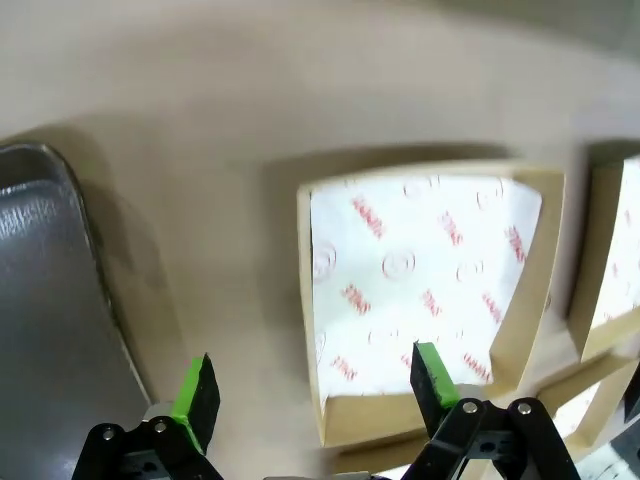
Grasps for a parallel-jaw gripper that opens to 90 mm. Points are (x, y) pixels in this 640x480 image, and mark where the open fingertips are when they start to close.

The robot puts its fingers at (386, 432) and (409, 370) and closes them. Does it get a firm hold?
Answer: Yes

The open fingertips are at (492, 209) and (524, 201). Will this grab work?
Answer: No

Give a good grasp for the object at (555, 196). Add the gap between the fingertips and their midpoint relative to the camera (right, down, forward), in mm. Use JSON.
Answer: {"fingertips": [[279, 324], [333, 317]], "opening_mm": 27, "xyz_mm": [-6, 38, 176]}

